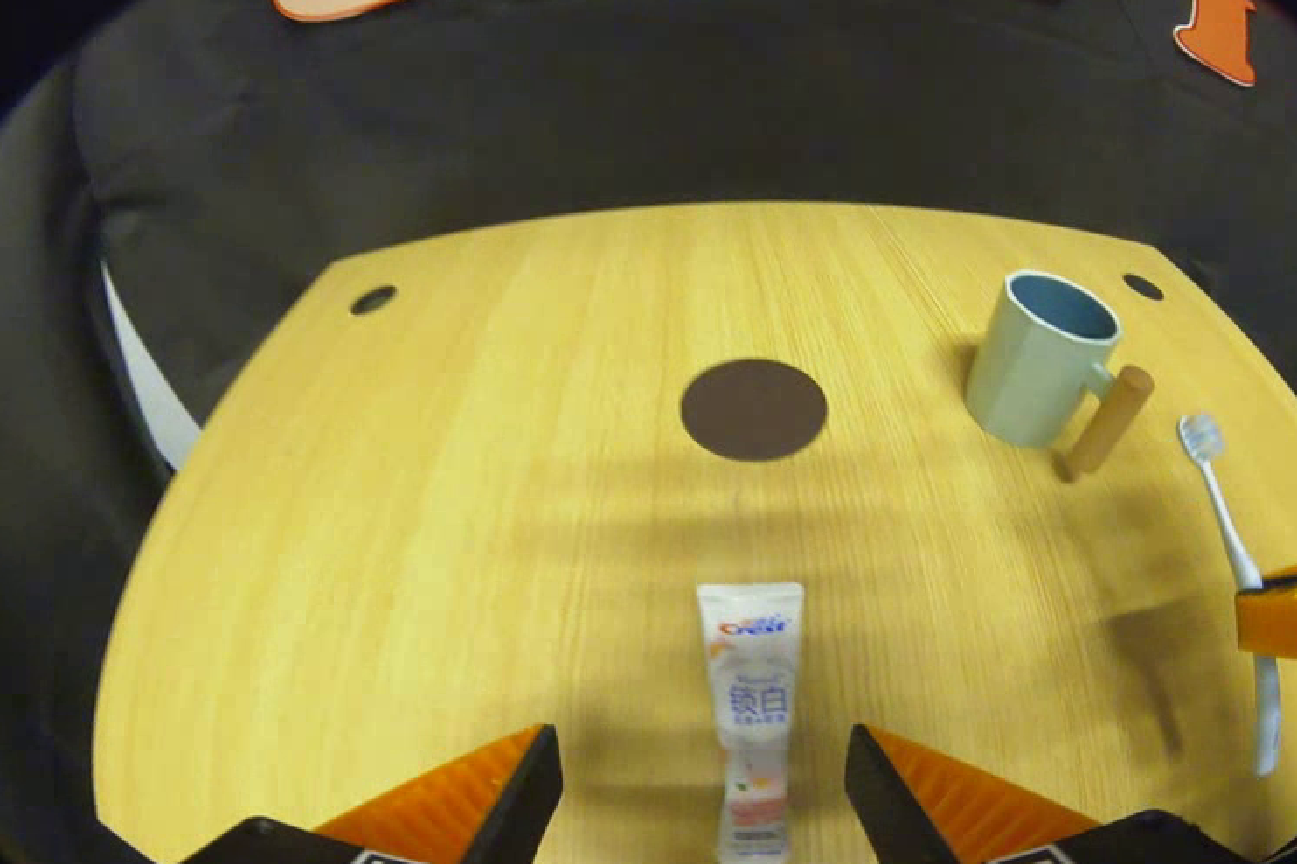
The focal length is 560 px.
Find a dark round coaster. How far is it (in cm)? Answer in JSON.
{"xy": [756, 408], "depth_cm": 31.9}
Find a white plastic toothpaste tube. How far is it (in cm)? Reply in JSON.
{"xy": [756, 836], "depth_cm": 17.5}
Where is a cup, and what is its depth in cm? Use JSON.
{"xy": [1051, 333], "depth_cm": 22.4}
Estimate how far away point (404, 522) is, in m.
0.286
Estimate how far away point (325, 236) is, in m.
0.489
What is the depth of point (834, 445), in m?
0.299
